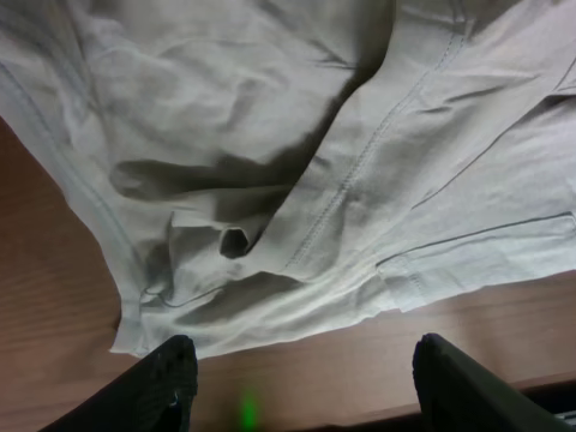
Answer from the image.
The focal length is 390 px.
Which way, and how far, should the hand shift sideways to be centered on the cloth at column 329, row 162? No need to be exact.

1 centimeter right

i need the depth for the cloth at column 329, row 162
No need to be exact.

18 centimeters

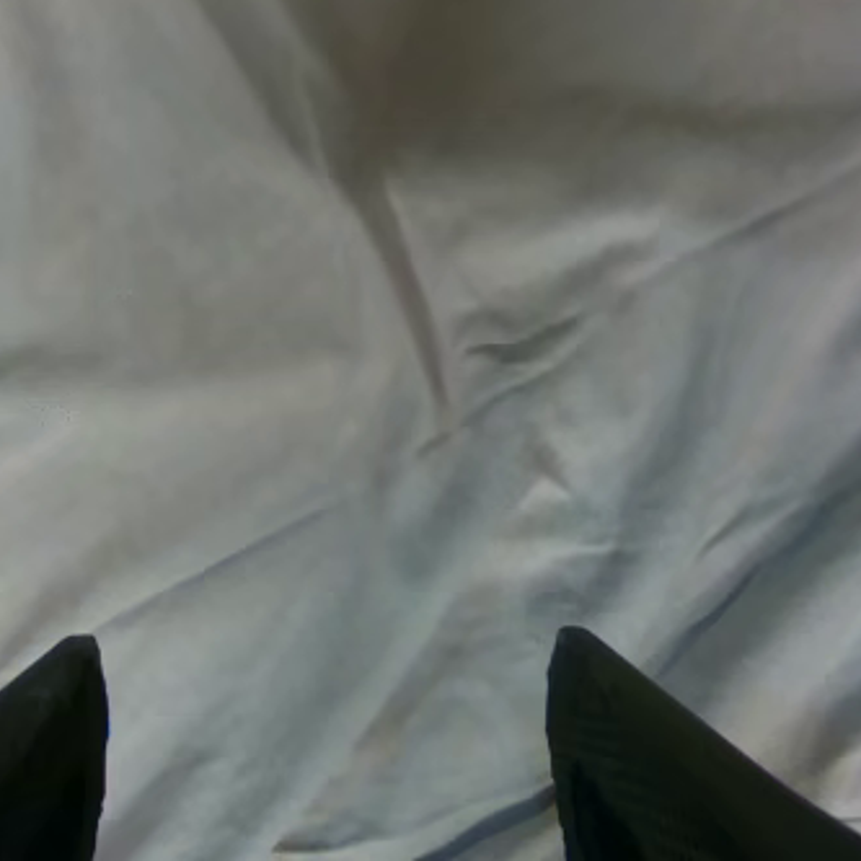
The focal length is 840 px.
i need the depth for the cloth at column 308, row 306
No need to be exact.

20 centimeters

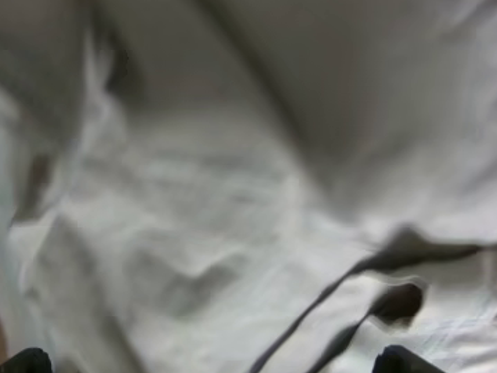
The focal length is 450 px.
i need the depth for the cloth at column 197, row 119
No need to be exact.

13 centimeters

